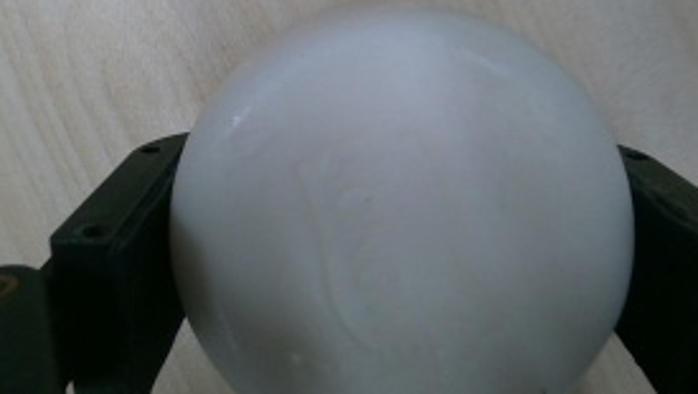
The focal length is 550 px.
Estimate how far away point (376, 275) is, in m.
0.069
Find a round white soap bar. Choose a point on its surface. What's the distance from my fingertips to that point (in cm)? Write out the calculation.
Where the fingertips would meet: at (372, 159), depth ≈ 11.2 cm
Round white soap bar: at (402, 207), depth ≈ 6.7 cm
Ahead = object depth − fingertip depth = 6.7 − 11.2 = -4.5 cm
Right of the fingertips ≈ 0.0 cm
Down from the fingertips ≈ 0.3 cm
Straight-line distance = √(ahead² + right² + down²) = √((-4.5)² + 0.0² + 0.3²) = 4.5 cm
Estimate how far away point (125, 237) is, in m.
0.067
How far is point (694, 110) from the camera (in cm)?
11.4
